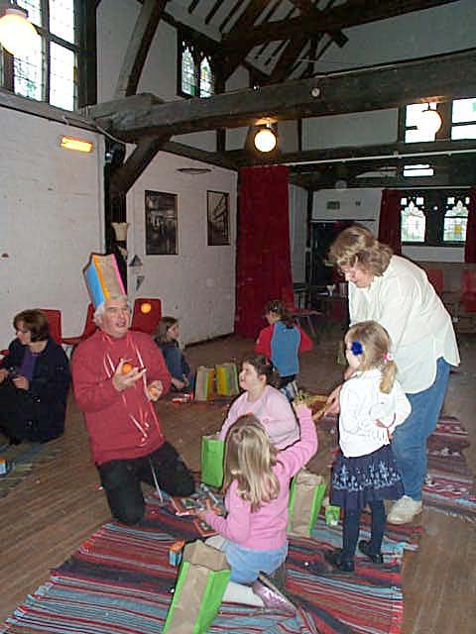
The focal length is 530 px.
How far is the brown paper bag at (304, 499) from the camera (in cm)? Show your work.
Edge pixels: (311, 472), (297, 537)
Actual span ≈ 35.2 cm
Apparent span = √((311 - 297)² + (537 - 472)²) = 66 px
Depth = focal length × actual span / apparent span = 530 × 35.2 / 66 = 282.7 cm
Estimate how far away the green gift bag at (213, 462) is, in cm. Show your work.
Edge pixels: (212, 435), (211, 487)
Actual span ≈ 32.2 cm
Apparent span = √((212 - 211)² + (487 - 435)²) = 52 px
Depth = focal length × actual span / apparent span = 530 × 32.2 / 52 = 328.2 cm
